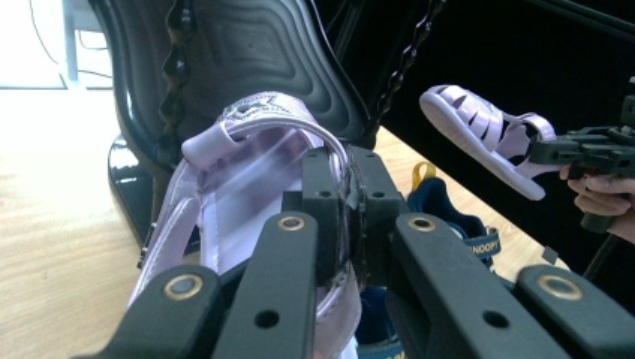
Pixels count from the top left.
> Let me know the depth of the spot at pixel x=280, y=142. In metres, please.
around 0.133 m
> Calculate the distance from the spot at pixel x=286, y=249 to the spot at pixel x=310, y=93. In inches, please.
around 13.0 in
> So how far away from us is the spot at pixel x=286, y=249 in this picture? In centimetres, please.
around 6.7 cm
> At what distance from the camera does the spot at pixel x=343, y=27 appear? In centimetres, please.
around 148.3 cm
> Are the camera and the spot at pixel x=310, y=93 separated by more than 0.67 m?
no
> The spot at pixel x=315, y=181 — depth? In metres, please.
around 0.092 m
